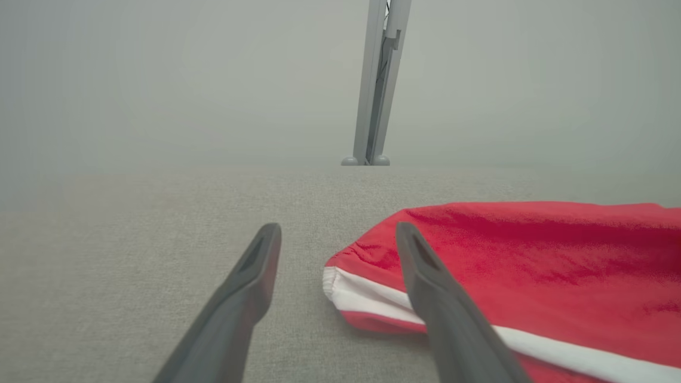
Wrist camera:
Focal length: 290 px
Range to the spot at pixel x=77, y=95?
(a) 548mm
(b) 1168mm
(c) 2488mm
Answer: a
From the camera, how far is the garment at pixel x=558, y=269?
(a) 812mm
(b) 394mm
(c) 192mm
Answer: c
Figure out whether the spot at pixel x=270, y=57 or the spot at pixel x=389, y=190 is nearer the camera.
(a) the spot at pixel x=270, y=57
(b) the spot at pixel x=389, y=190
Answer: b
What's the distance from my viewpoint to the spot at pixel x=336, y=302?
(a) 97mm
(b) 168mm
Answer: b
I'd like the distance from the camera to the spot at pixel x=128, y=352.
(a) 235mm
(b) 164mm
Answer: b
For my depth test, please say which of the spot at pixel x=362, y=42 and the spot at pixel x=84, y=197 is the farther object.
(a) the spot at pixel x=84, y=197
(b) the spot at pixel x=362, y=42
Answer: b
